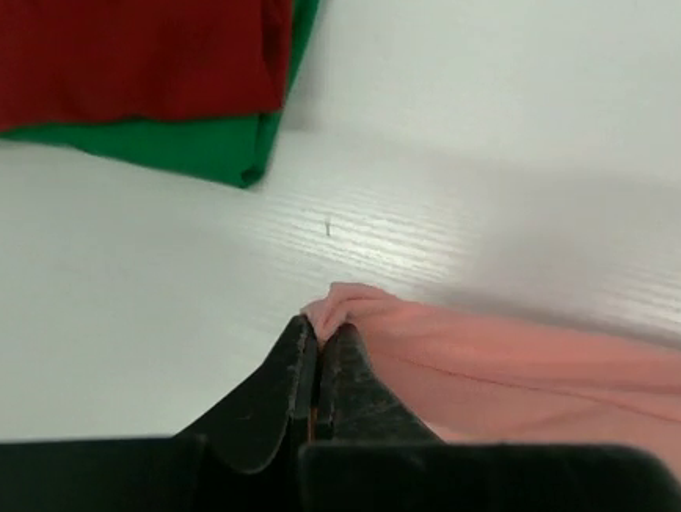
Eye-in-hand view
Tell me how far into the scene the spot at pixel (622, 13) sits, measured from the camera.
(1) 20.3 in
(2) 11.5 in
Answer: (2) 11.5 in
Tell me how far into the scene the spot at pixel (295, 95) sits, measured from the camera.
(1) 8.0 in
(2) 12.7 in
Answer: (2) 12.7 in
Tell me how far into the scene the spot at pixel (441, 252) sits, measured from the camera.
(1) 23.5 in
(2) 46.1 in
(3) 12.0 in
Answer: (3) 12.0 in
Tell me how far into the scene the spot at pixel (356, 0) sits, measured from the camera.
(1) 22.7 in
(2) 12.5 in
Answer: (2) 12.5 in
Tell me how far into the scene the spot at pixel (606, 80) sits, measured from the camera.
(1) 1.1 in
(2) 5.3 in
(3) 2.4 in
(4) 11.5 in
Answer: (4) 11.5 in
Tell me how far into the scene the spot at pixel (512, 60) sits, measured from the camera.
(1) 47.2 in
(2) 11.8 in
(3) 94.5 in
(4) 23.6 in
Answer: (2) 11.8 in
